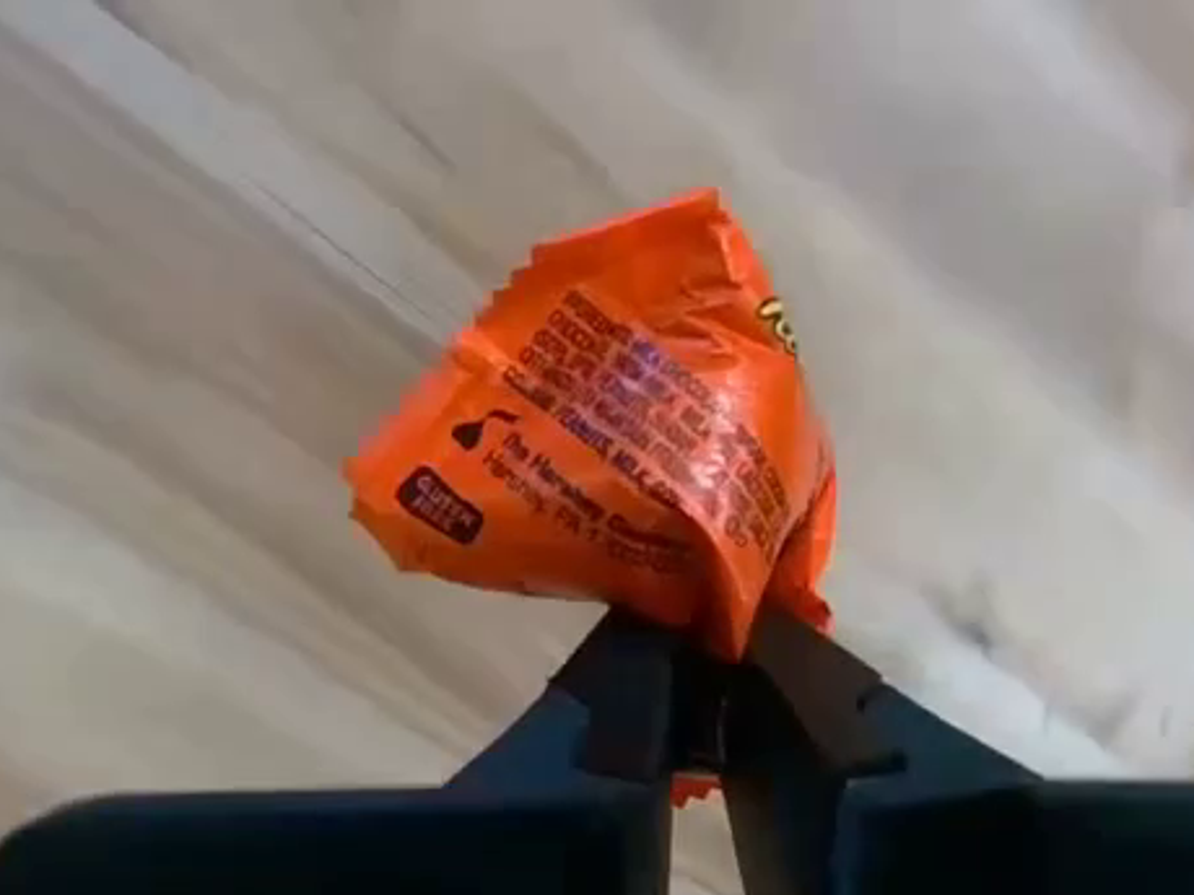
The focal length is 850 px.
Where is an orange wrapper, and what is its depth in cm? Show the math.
Location: (593, 465)
Endpoints: (381, 540), (806, 394)
Span in pixels = sqrt((806 - 381)**2 + (540 - 394)**2) = 449 px
Real span ~ 4.7 cm
Distance = focal length * real span / span in pixels = 850 * 4.7 / 449 = 8.9 cm
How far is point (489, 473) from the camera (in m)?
0.09
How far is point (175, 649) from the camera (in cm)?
15.4
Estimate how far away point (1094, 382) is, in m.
0.16
